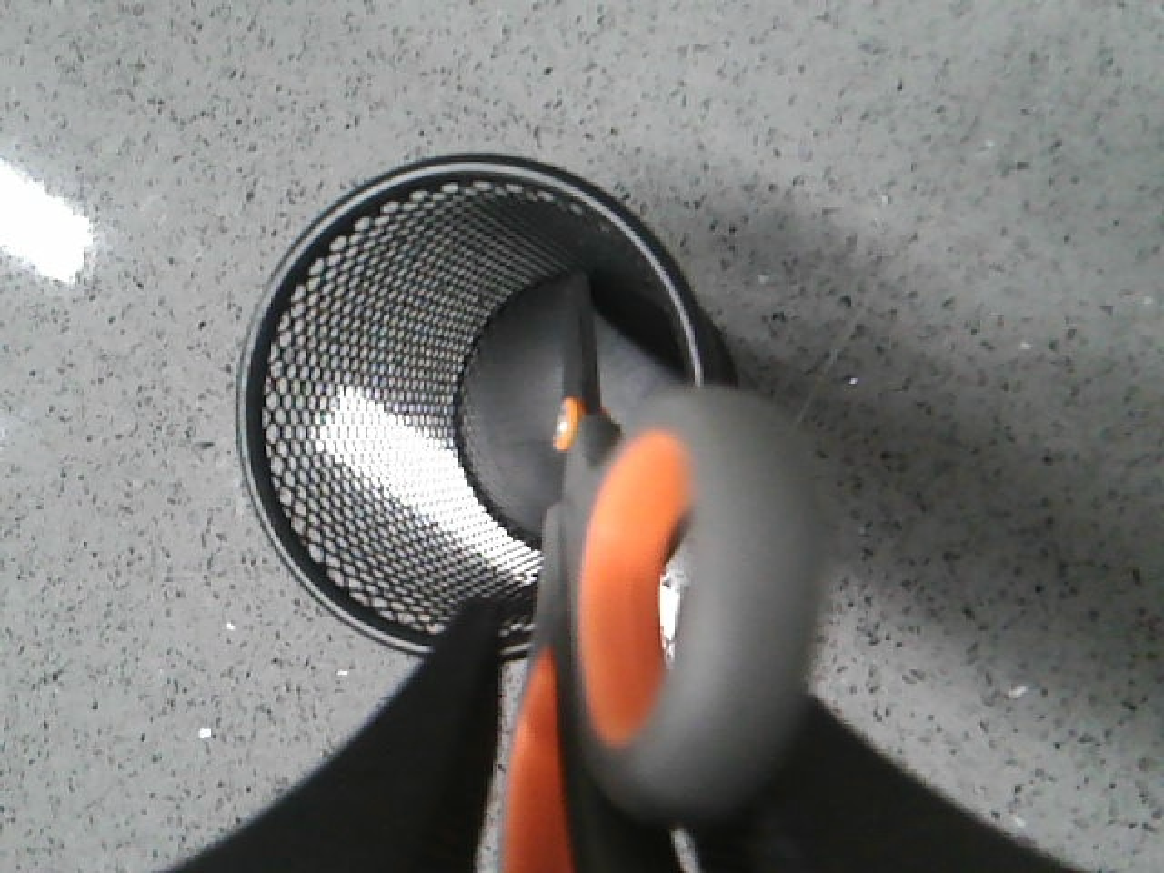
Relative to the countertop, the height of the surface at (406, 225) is 7.9 centimetres.
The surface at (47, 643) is 0.0 centimetres above the countertop.
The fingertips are 13.0 centimetres off the countertop.
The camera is 24.5 centimetres above the countertop.
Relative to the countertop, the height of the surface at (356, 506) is 4.8 centimetres.
